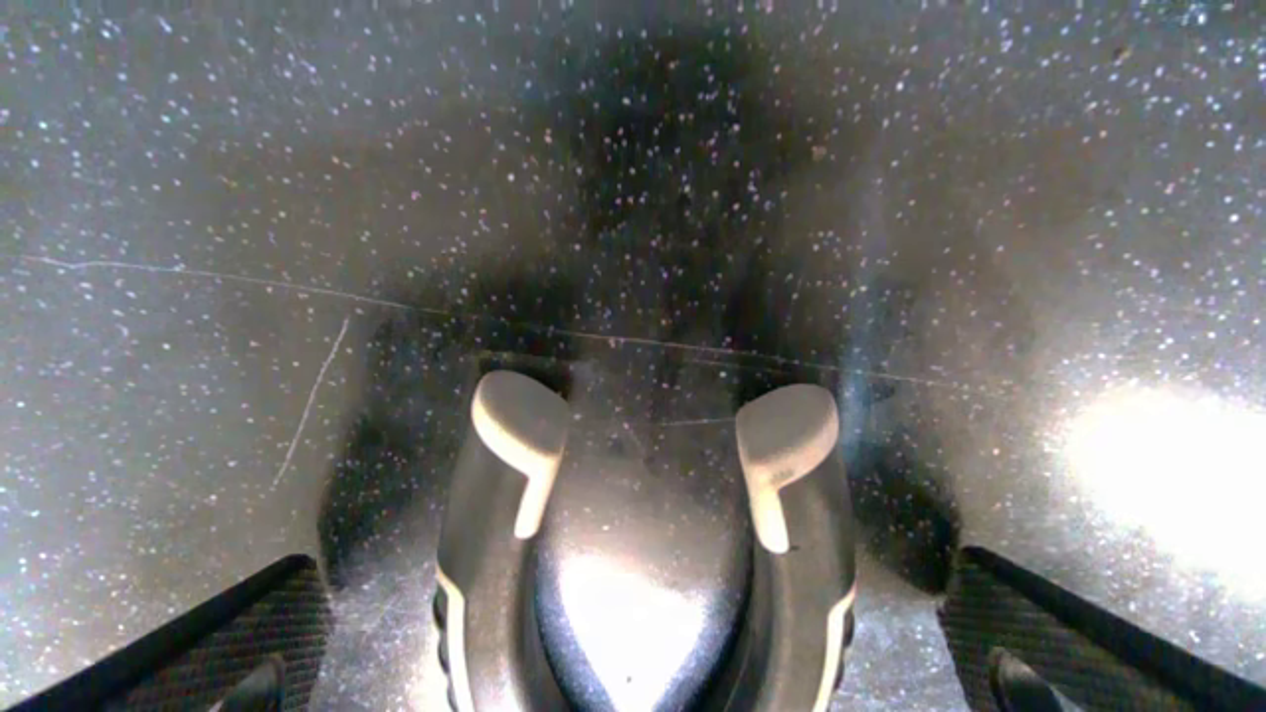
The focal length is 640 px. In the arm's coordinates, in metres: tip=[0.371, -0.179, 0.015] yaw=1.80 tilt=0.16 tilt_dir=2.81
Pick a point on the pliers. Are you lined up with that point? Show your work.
Pliers: at (495, 534)
Where the gripper would land: (620, 590)
Gap right in the picture ≈ -0.016 m
Gap up in the picture ≈ 0.021 m
Picture right, in the arm's axes = (cos(yaw), sin(yaw)) = (cos(1.80), sin(1.80)) = (-0.227, 0.974)
Picture up, in the arm's axes = (-sin(yaw), cos(yaw)) = (-0.974, -0.227)
Move = gap right × picture right + gap up × picture up = -0.016 × (-0.227, 0.974) + 0.021 × (-0.974, -0.227) = (-0.017, -0.020) m
Target = tip + move = (0.371, -0.179) + (-0.017, -0.020) = (0.354, -0.199) m
Distance to move = √((-0.017)² + (-0.020)²) = 0.026 m
Lined up (within 0.02 m)? 0.026 ≥ 0.02, so no
